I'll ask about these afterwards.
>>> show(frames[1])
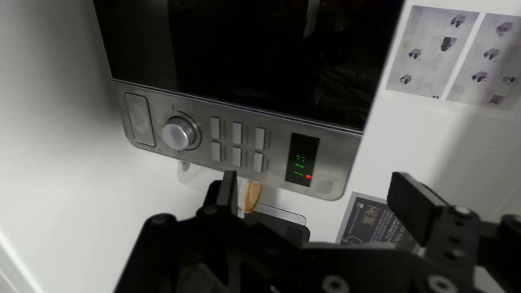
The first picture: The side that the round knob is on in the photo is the left.
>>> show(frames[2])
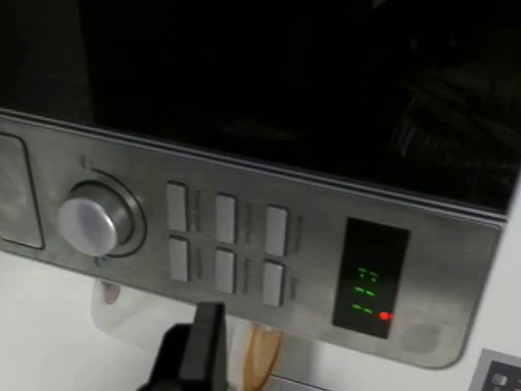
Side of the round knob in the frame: left.
